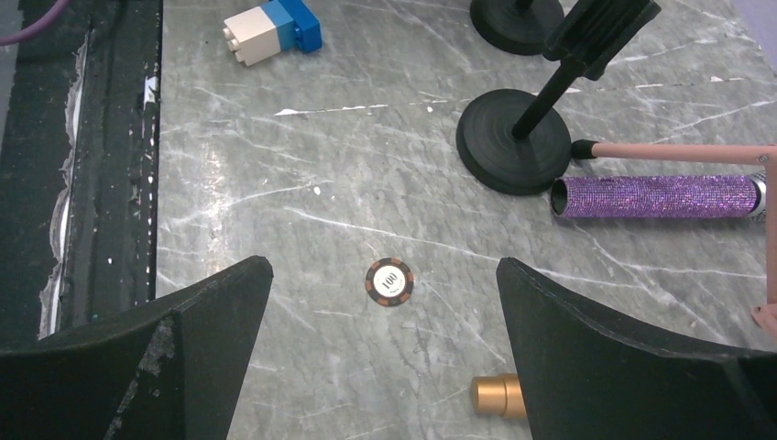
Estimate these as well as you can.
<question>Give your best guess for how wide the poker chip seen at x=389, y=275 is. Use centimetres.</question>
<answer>3.8 centimetres</answer>
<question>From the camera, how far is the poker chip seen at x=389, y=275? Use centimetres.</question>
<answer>33.2 centimetres</answer>
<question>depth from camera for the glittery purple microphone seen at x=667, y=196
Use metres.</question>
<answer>0.356 metres</answer>
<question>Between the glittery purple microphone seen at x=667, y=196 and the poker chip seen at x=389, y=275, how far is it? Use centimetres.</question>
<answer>26.1 centimetres</answer>
